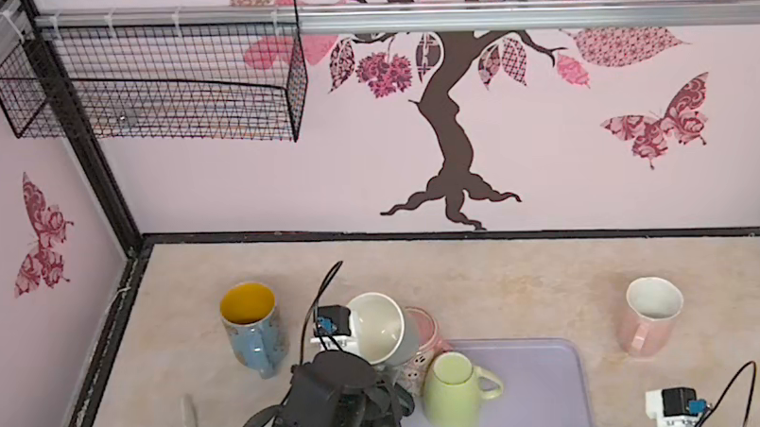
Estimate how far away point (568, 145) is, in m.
1.147
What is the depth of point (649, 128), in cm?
113.8
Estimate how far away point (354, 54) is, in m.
1.013
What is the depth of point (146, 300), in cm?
116.8
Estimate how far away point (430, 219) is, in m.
1.253
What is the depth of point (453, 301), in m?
1.143
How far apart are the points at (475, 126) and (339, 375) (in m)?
0.668
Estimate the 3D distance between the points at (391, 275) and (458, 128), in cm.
27.4
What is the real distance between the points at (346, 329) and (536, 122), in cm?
60.7
